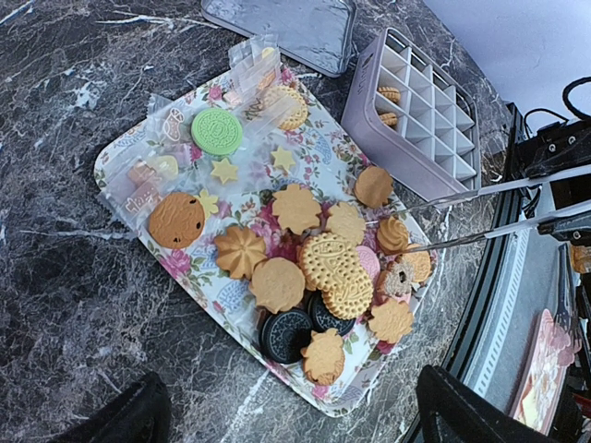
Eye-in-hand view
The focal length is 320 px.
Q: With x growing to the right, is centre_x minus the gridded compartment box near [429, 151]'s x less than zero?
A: Yes.
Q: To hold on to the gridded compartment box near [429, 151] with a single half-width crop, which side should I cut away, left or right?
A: Left.
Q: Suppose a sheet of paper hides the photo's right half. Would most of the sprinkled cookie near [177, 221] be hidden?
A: No.
